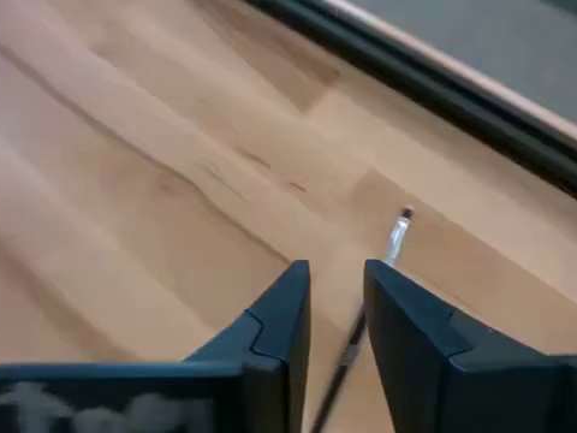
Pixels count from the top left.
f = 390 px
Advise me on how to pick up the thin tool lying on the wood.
Grip it gently by its dark handle, keeping the fingers off its tip.

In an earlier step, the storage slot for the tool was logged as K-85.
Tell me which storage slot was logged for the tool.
The tool's storage slot was logged as K-85.

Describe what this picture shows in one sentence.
A dark two-fingered gripper is over a light wooden surface where a thin brush-like tool with a dark handle and silvery upper part lies, with a black-edged grey object in the top right corner.

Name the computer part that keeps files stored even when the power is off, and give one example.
A storage drive, such as a solid-state drive, keeps files when the power is off.

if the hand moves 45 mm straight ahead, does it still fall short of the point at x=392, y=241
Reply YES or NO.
YES

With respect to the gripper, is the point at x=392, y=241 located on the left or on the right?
right

